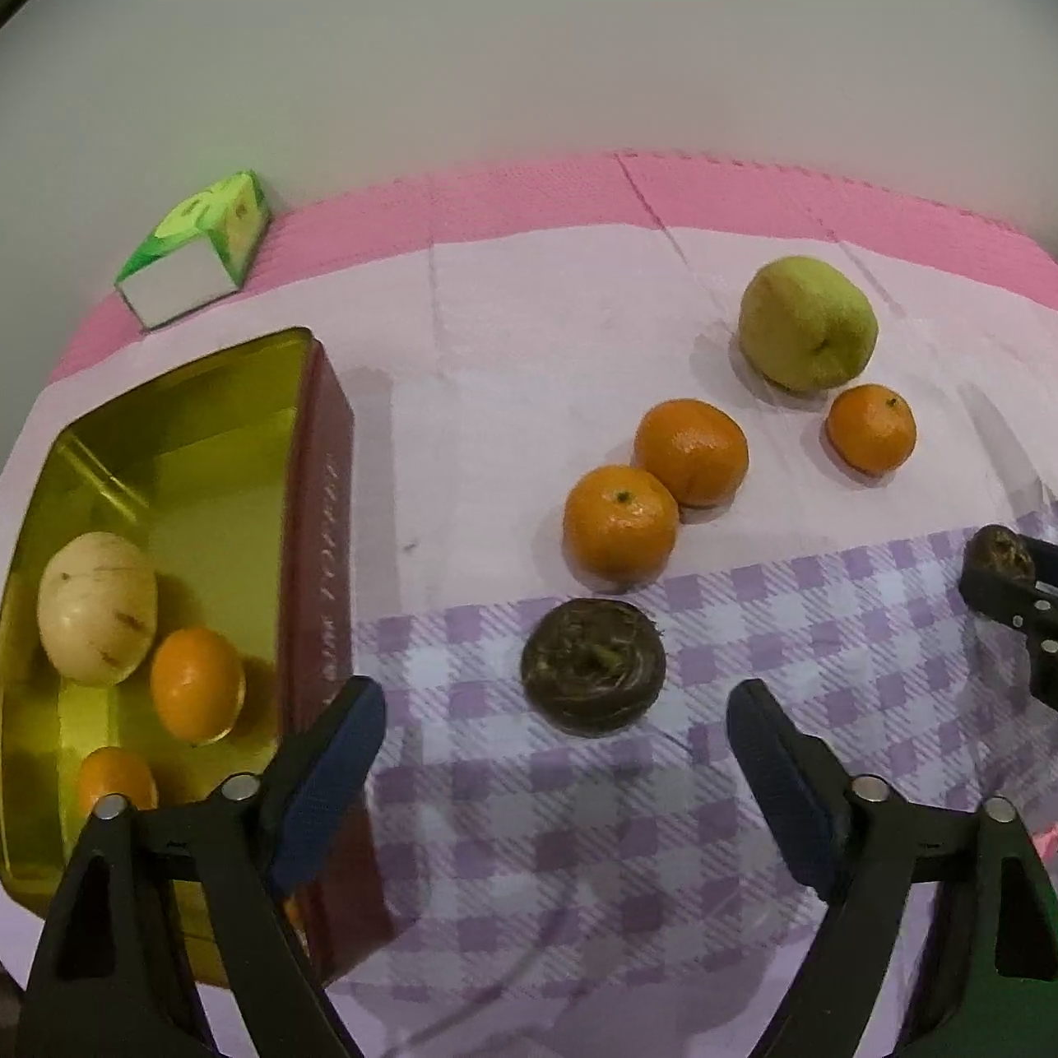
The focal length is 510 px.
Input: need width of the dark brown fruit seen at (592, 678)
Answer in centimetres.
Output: 4.2 centimetres
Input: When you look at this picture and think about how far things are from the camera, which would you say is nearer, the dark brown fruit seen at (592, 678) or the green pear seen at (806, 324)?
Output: the dark brown fruit
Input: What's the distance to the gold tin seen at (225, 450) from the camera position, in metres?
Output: 0.212 metres
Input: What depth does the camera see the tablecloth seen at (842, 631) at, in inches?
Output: 6.5 inches
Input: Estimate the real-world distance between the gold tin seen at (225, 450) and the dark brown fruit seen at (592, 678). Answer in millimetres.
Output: 207 millimetres
